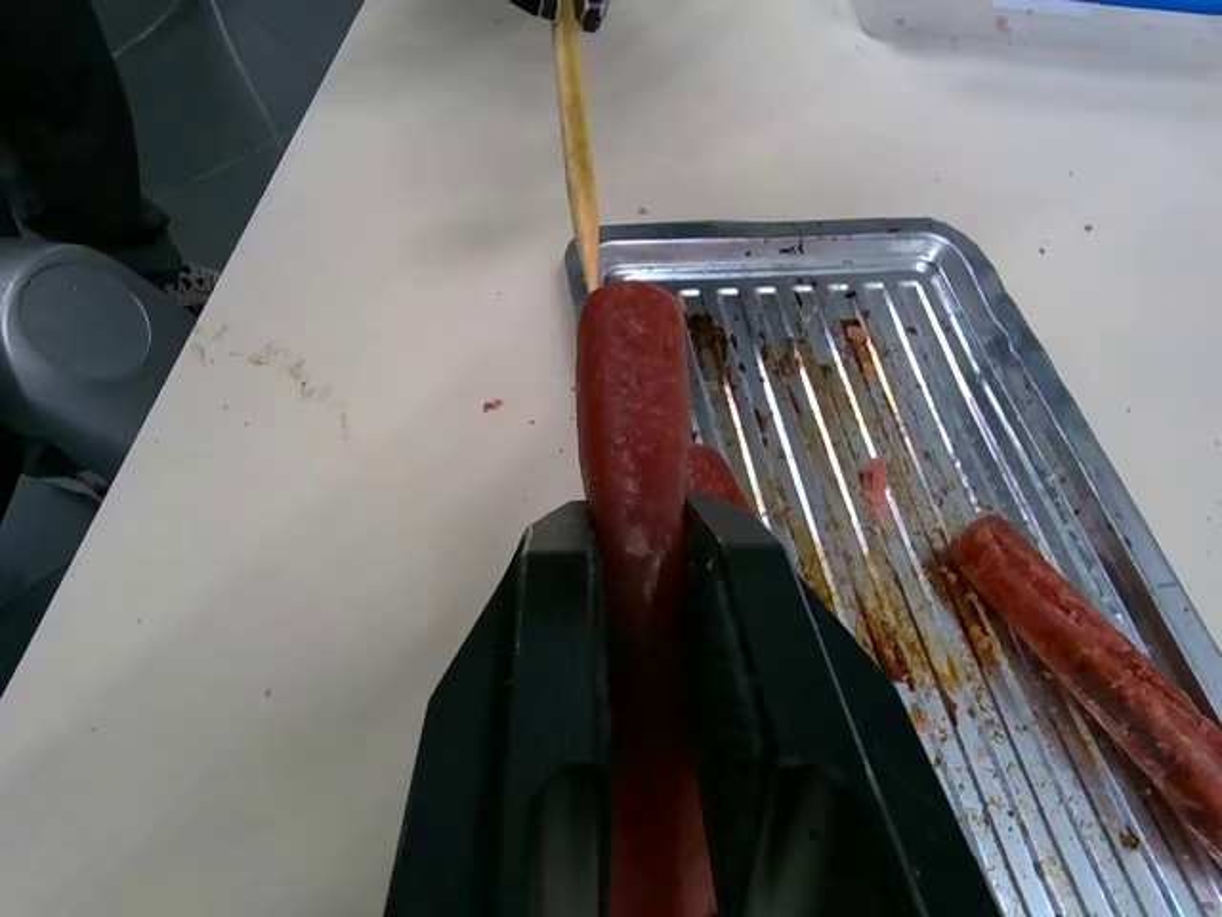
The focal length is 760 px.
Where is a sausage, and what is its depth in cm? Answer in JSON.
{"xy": [1114, 679], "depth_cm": 16.8}
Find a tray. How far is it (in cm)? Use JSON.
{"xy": [854, 342], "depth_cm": 22.7}
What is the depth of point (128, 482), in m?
0.178
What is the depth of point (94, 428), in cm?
33.6
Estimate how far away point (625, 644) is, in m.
0.080
